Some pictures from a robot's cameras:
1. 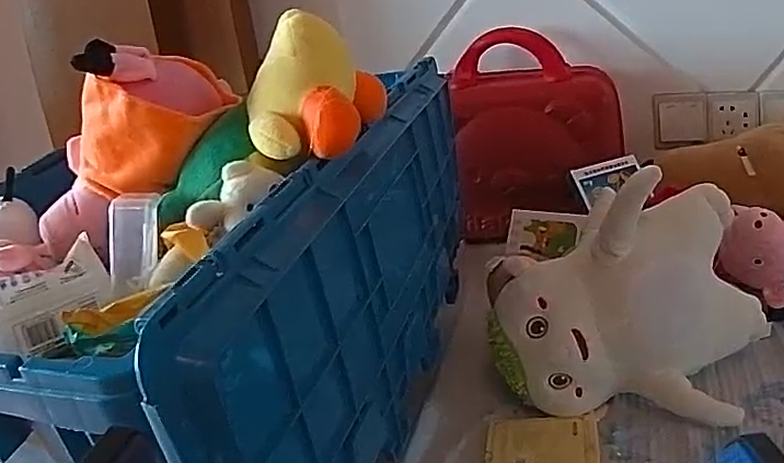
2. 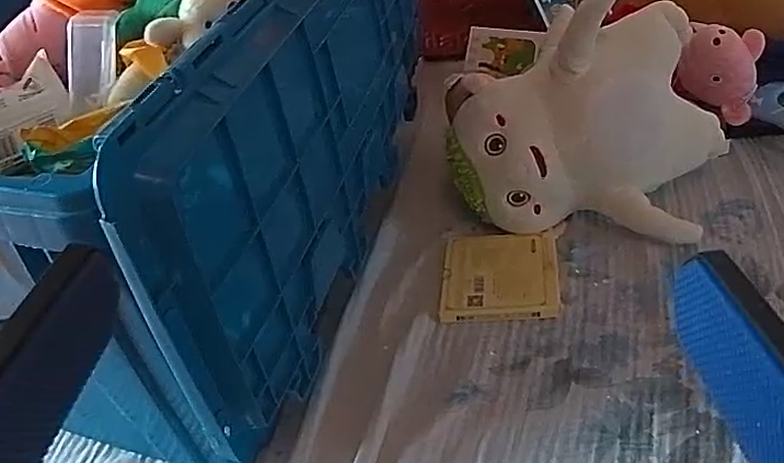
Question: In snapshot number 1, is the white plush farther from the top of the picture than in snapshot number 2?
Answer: yes

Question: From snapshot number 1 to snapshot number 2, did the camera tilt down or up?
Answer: down

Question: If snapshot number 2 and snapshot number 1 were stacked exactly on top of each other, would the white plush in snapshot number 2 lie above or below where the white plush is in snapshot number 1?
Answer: above

